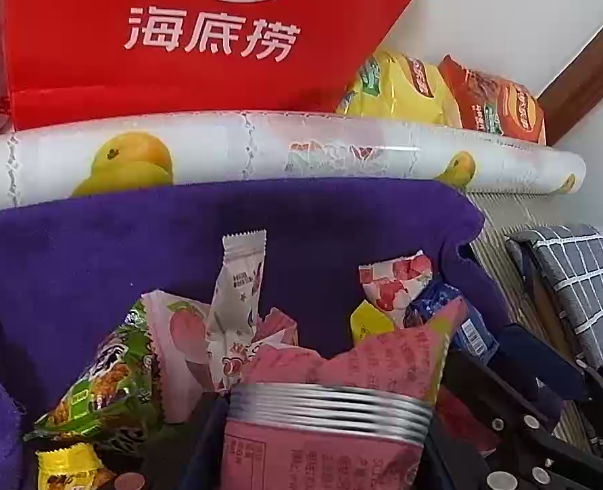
What is the distance between the point at (306, 444) and the point at (198, 183), measured point to point? Measure in centimetres. Tell me briefly. -> Approximately 15.9 cm.
What's the range from the camera to the point at (326, 253)? Measure in centimetres. Tell me briefly. -> It's roughly 26.0 cm from the lens.
Estimate, in the real 3D scene, the distance from the point at (399, 483) to the point at (541, 397). Measure in centimetres. Tell me briefly. -> The distance is about 22.1 cm.
Can you tell if the point at (17, 443) is more than 9 cm away from the camera? -> yes
What is the true 3D distance from the point at (326, 253) to the point at (17, 443)? Measure in centimetres. Tell me briefly. -> Approximately 20.1 cm.
What's the z-distance of the point at (198, 183) from the camera? Measure in centimetres. Tell me briefly. -> Approximately 21.2 cm.
